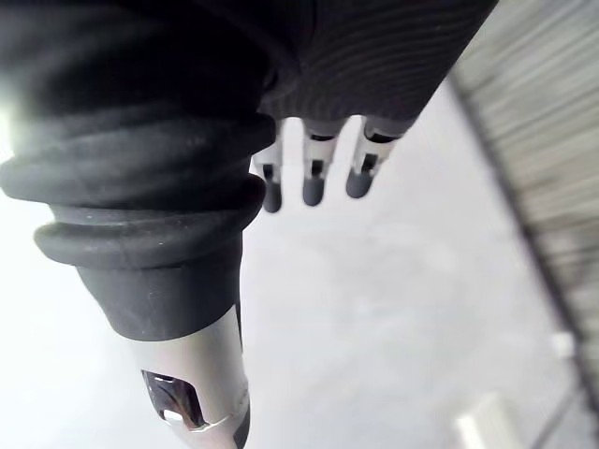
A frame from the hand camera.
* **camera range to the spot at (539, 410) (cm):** 50
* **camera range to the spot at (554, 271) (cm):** 55
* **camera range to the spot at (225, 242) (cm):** 6
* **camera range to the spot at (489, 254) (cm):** 57
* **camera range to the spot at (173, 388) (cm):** 8
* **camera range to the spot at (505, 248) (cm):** 61
